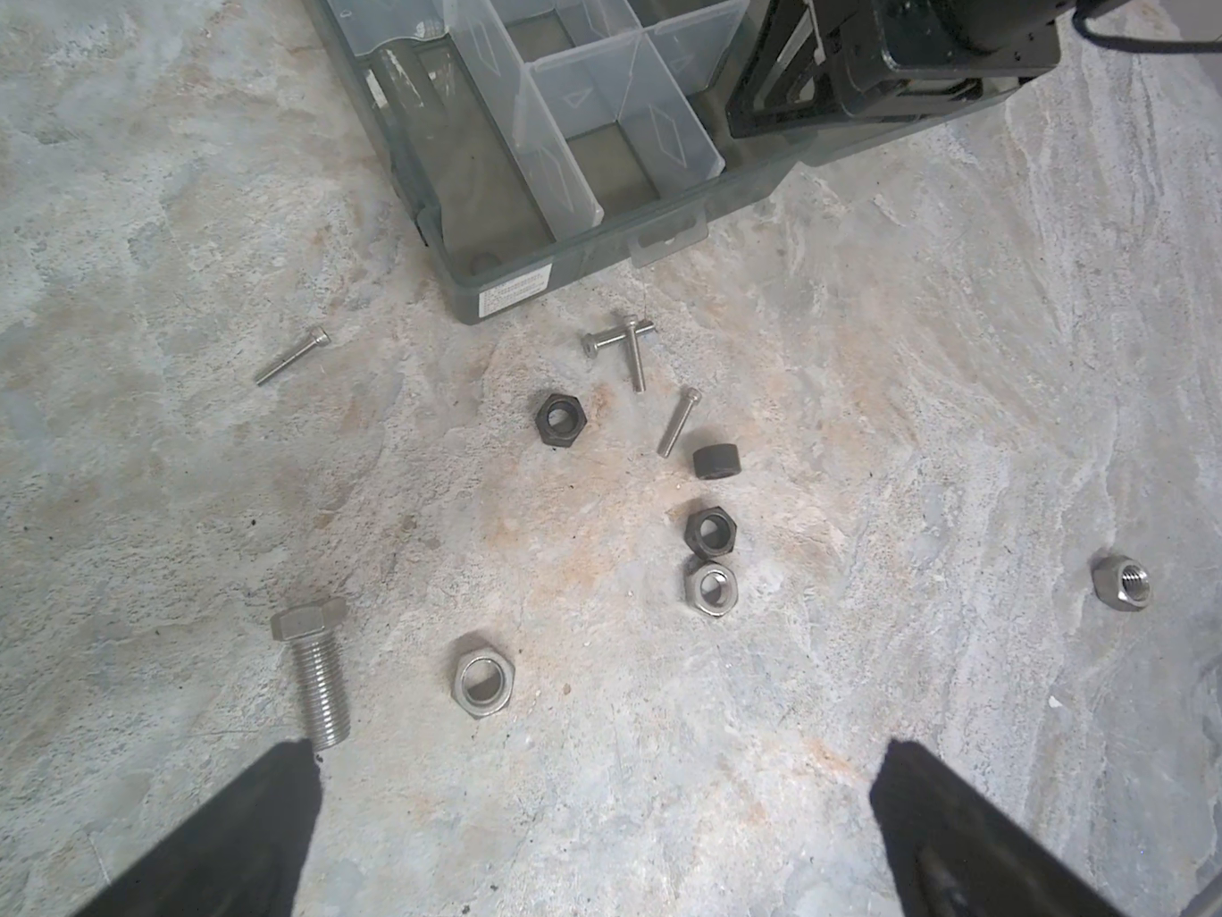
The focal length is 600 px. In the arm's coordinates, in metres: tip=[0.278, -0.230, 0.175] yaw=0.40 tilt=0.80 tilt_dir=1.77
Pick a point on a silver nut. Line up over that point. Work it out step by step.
Silver nut: at (487, 670)
Where the gripper would land: (517, 687)
Offset right in the image ≈ -0.012 m
Offset up in the image ≈ 0.006 m
Image right, in the arm's axes = (cos(yaw), sin(yaw)) = (cos(0.40), sin(0.40)) = (0.921, 0.389)
Image up, in the arm's axes = (-sin(yaw), cos(yaw)) = (-0.389, 0.921)
Move = offset right · image right + offset up · image up = -0.012 · (0.921, 0.389) + 0.006 · (-0.389, 0.921) = (-0.013, 0.001) m
Goal = tip + move = (0.278, -0.230) + (-0.013, 0.001) = (0.265, -0.229) m
Length of the move = √((-0.013)² + 0.001²) = 0.013 m
Already lined up (within 0.02 m)? 0.013 < 0.02, so yes
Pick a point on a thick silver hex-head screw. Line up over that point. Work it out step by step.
Thick silver hex-head screw: at (302, 626)
Where the gripper would land: (517, 687)
Offset right in the image ≈ -0.078 m
Offset up in the image ≈ 0.022 m
Image right, in the arm's axes = (cos(yaw), sin(yaw)) = (cos(0.40), sin(0.40)) = (0.921, 0.389)
Image up, in the arm's axes = (-sin(yaw), cos(yaw)) = (-0.389, 0.921)
Move = offset right · image right + offset up · image up = -0.078 · (0.921, 0.389) + 0.022 · (-0.389, 0.921) = (-0.080, -0.010) m
Goal = tip + move = (0.278, -0.230) + (-0.080, -0.010) = (0.198, -0.240) m
Length of the move = √((-0.080)² + (-0.010)²) = 0.081 m
Already lined up (within 0.02 m)? 0.081 ≥ 0.02, so no
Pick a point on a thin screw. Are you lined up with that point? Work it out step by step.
Thin screw: at (314, 339)
Where the gripper would land: (517, 687)
Offset right in the image ≈ -0.091 m
Offset up in the image ≈ 0.132 m
Image right, in the arm's axes = (cos(yaw), sin(yaw)) = (cos(0.40), sin(0.40)) = (0.921, 0.389)
Image up, in the arm's axes = (-sin(yaw), cos(yaw)) = (-0.389, 0.921)
Move = offset right · image right + offset up · image up = -0.091 · (0.921, 0.389) + 0.132 · (-0.389, 0.921) = (-0.135, 0.086) m
Goal = tip + move = (0.278, -0.230) + (-0.135, 0.086) = (0.143, -0.144) m
Length of the move = √((-0.135)² + 0.086²) = 0.160 m
Lined up (within 0.02 m)? 0.160 ≥ 0.02, so no
